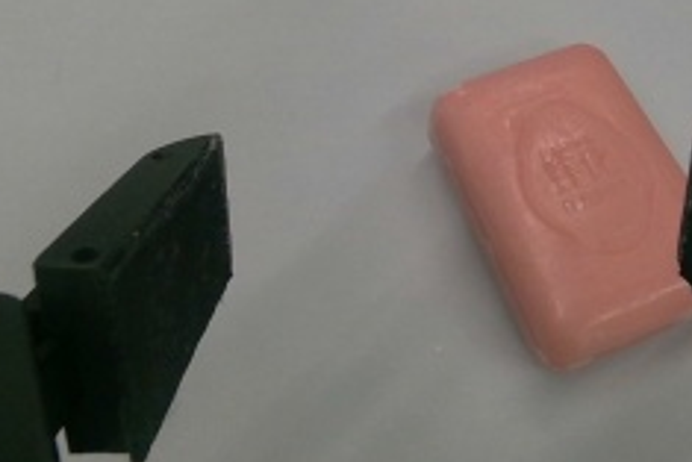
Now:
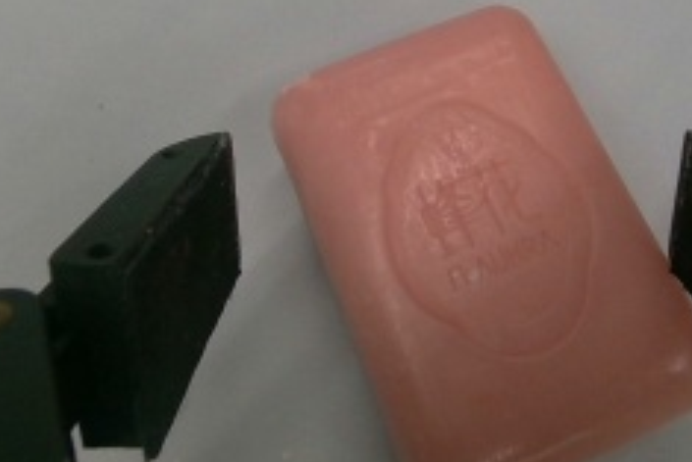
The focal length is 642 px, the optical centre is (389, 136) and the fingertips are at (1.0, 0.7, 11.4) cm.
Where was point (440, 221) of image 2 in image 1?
[555, 172]
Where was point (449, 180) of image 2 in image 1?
[559, 148]
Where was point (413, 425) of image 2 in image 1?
[544, 295]
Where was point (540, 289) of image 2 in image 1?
[622, 215]
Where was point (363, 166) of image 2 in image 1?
[502, 138]
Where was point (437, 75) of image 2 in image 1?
[546, 84]
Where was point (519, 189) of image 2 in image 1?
[605, 155]
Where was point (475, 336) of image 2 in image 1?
[582, 242]
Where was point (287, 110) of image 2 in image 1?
[446, 105]
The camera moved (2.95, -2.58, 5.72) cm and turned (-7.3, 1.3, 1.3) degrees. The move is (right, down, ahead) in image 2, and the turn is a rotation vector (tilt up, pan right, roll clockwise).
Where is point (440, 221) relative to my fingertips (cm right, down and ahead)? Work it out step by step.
In image 1: (555, 172)
Lens distortion: small
Without the rotation = (555, 172) rotated by (7.3, -1.3, -1.3) degrees = (540, 87)
Disparity in y = 87 − 221 = -134 px
Pixels from centre = 87 − 136 = -49 px
Depth = (focal length × move down − pixels from centre × move ahead) ÷ disparity = (642 × (-2.58) − (-49) × 5.72) ÷ (-134) = (-1656.36 − (-280.28)) ÷ (-134) = -1376.08 ÷ (-134) = 10.3 cm
Right of the camera = (x − centre x) × depth ÷ focal length = (440 − 389) × 10.3 ÷ 642 = 0.8 cm
Down from the camera = (y − centre y) × depth ÷ focal length = (221 − 136) × 10.3 ÷ 642 = 1.4 cm
From the fingertips = (right, down, depth) − fingertips = (0.8, 1.4, 10.3) − (1.0, 0.7, 11.4) = (-0.2, 0.7, -1.1) cm
Between the fingers? yes
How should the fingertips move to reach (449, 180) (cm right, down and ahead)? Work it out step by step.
In image 1: (559, 148)
Lens distortion: small
Without the rotation = (559, 148) rotated by (7.3, -1.3, -1.3) degrees = (544, 62)
Disparity in y = 62 − 180 = -118 px
Pixels from centre = 62 − 136 = -74 px
Depth = (focal length × move down − pixels from centre × move ahead) ÷ disparity = (642 × (-2.58) − (-74) × 5.72) ÷ (-118) = (-1656.36 − (-423.28)) ÷ (-118) = -1233.08 ÷ (-118) = 10.4 cm
Right of the camera = (x − centre x) × depth ÷ focal length = (449 − 389) × 10.4 ÷ 642 = 1.0 cm
Down from the camera = (y − centre y) × depth ÷ focal length = (180 − 136) × 10.4 ÷ 642 = 0.7 cm
From the fingertips = (right, down, depth) − fingertips = (1.0, 0.7, 10.4) − (1.0, 0.7, 11.4) = (0.0, 0.0, -1.0) cm
Between the fingers? yes
